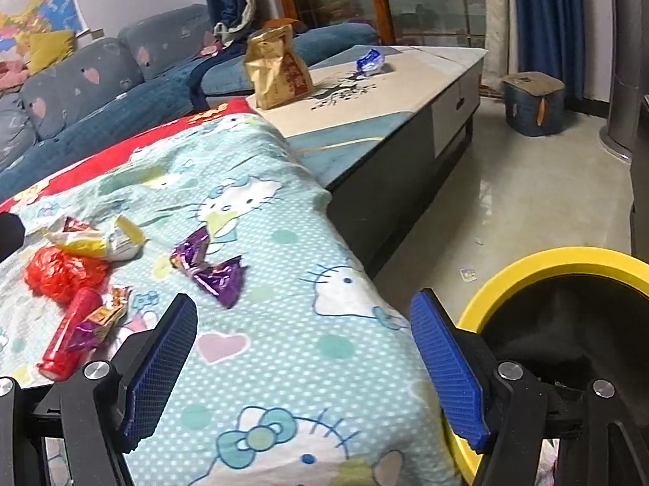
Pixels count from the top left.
[request] Width of the brown paper bag at (277,75) please. Use inches.
[reply] roughly 7.0in
[request] How far off is the blue wrapper at (371,62) from the brown paper bag at (277,75)? Use inches.
[reply] approx 14.1in
